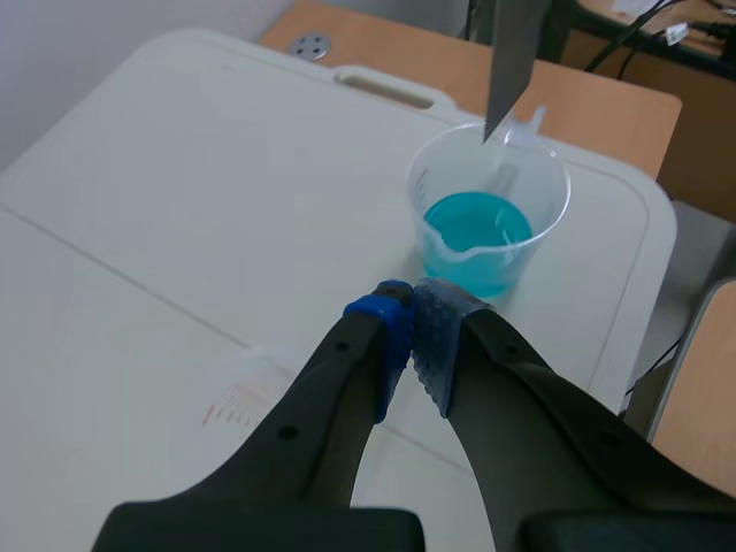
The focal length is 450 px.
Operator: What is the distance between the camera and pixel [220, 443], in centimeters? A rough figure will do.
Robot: Estimated at 30 cm.
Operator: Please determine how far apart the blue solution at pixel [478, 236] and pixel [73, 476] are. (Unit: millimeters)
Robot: 322 mm or so.
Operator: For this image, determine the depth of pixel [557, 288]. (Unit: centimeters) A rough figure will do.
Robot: Roughly 32 cm from the viewpoint.
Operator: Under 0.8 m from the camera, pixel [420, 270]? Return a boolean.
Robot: True
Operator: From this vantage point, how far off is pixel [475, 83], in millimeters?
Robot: 719 mm from the camera.
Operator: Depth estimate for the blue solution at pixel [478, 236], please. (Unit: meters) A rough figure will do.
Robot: Maybe 0.33 m.
